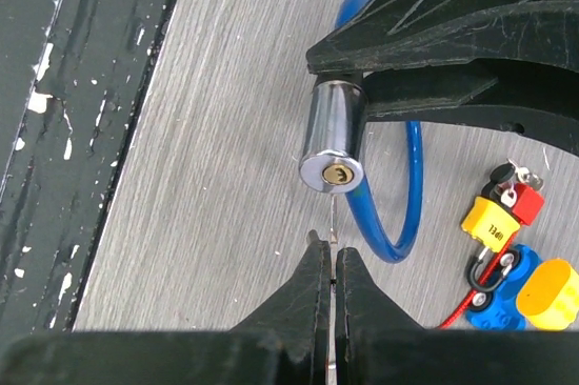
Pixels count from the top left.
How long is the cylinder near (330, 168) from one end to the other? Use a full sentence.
The longest side of the cylinder near (330, 168) is approximately 0.045 m.
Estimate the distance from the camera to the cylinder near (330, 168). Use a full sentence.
The cylinder near (330, 168) lies at roughly 0.167 m from the camera.
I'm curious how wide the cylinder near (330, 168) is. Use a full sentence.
The physical width of the cylinder near (330, 168) comes out to 0.021 m.
